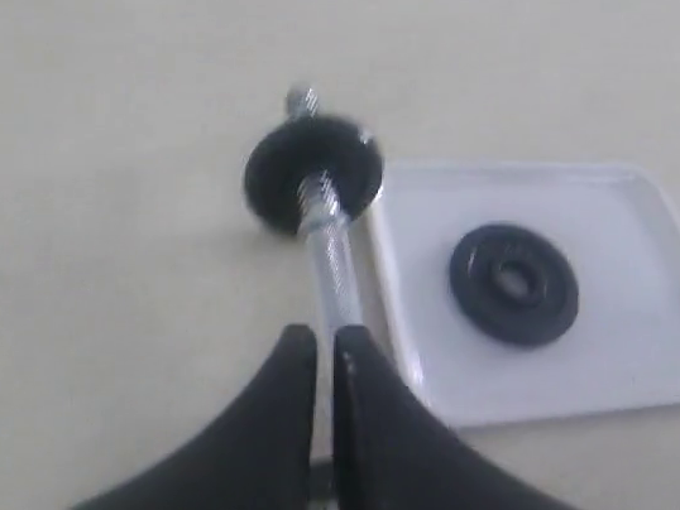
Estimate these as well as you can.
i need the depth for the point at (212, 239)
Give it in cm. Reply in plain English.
The point at (212, 239) is at a depth of 42.5 cm.
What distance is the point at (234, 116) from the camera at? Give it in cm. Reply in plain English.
From the viewpoint of this photo, the point at (234, 116) is 48.8 cm away.
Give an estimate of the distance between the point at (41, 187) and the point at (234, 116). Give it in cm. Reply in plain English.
The vector from the point at (41, 187) to the point at (234, 116) has a length of 15.0 cm.
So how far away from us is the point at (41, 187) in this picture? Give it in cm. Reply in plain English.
The distance between the camera and the point at (41, 187) comes out to 42.3 cm.
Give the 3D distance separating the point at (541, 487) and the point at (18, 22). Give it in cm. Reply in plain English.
The point at (541, 487) and the point at (18, 22) are 52.0 cm apart.
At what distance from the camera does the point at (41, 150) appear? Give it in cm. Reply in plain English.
The point at (41, 150) is at a depth of 44.0 cm.
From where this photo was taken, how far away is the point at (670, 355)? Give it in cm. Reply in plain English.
From where the picture was taken, the point at (670, 355) is about 43.4 cm away.
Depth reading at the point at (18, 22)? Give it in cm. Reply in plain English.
The photo places the point at (18, 22) at a depth of 50.6 cm.
